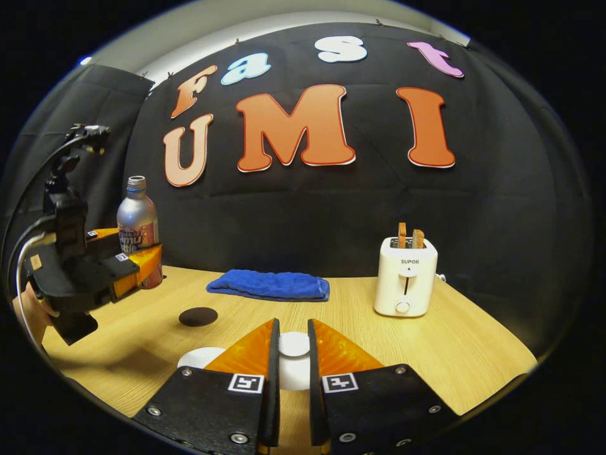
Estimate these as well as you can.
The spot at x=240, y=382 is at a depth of 5.9 cm.
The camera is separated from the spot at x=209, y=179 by 65.9 cm.
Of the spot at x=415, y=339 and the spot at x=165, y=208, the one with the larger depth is the spot at x=165, y=208.
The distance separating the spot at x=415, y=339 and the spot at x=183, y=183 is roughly 91.0 cm.
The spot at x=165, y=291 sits 49.0 cm from the camera.
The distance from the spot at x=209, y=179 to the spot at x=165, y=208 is 28.6 cm.
